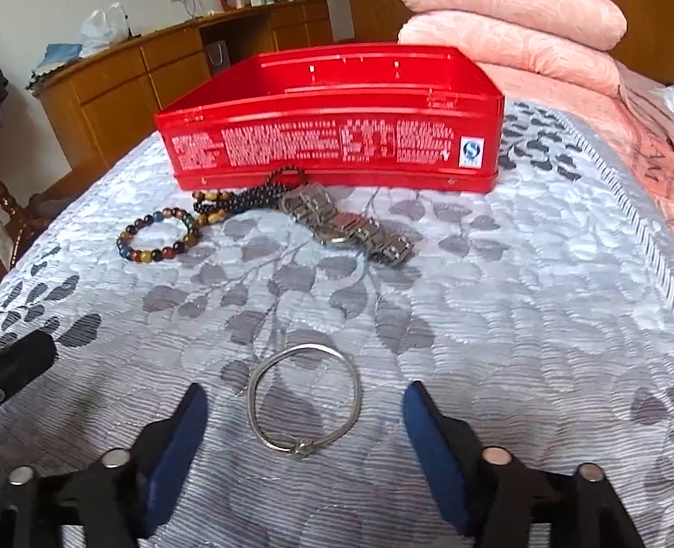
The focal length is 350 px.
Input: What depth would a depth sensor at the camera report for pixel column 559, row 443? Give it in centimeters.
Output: 10.3 centimeters
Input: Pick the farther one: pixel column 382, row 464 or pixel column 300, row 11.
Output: pixel column 300, row 11
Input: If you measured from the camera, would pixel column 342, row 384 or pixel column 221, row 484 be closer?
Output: pixel column 221, row 484
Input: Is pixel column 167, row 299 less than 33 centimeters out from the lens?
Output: yes
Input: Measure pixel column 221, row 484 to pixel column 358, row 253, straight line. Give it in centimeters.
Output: 13.1 centimeters
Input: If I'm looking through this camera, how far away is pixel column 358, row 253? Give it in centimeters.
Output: 18.9 centimeters
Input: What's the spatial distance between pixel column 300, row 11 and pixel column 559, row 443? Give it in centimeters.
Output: 280.8 centimeters
